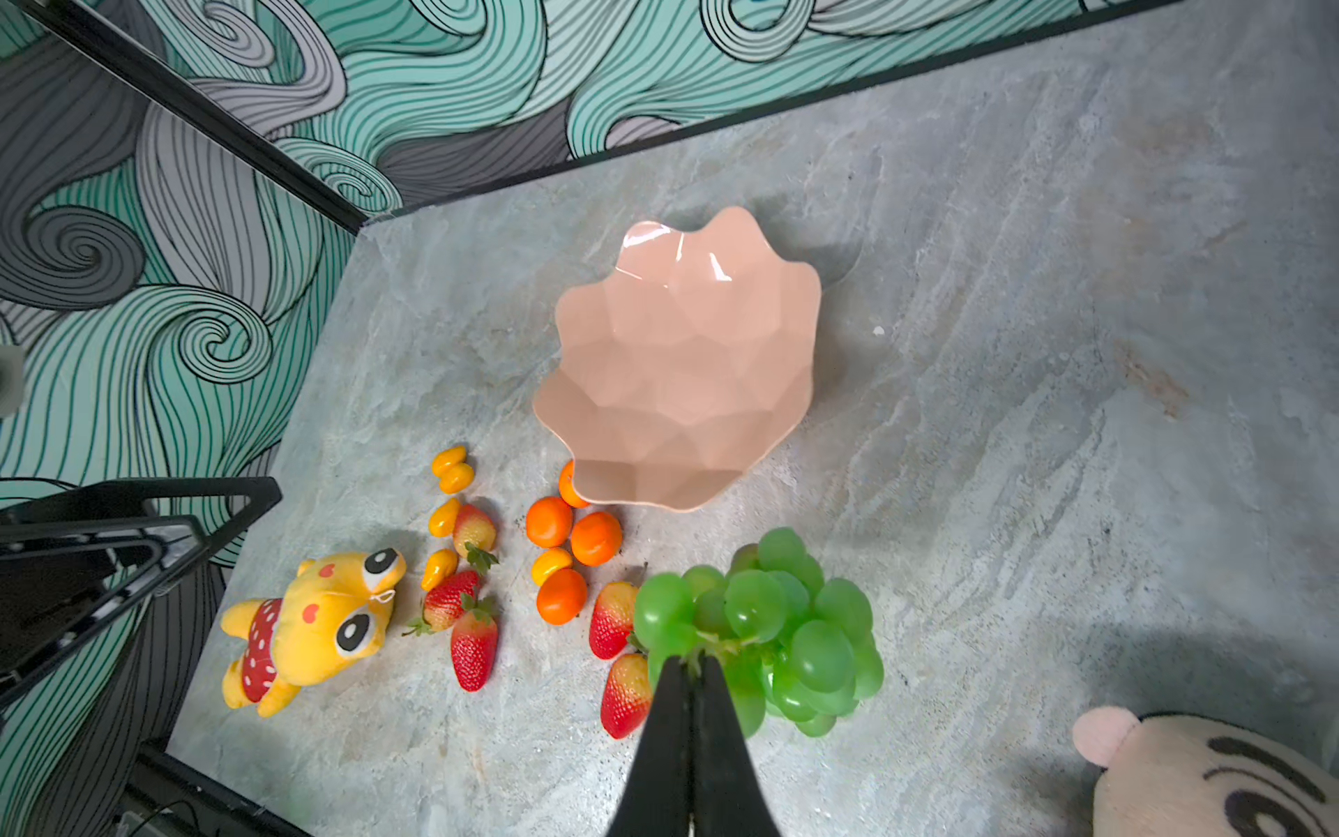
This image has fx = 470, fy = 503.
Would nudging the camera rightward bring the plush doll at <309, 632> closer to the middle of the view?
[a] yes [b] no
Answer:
[b] no
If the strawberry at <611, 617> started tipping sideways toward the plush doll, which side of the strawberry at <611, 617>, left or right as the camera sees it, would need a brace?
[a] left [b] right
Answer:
[a] left
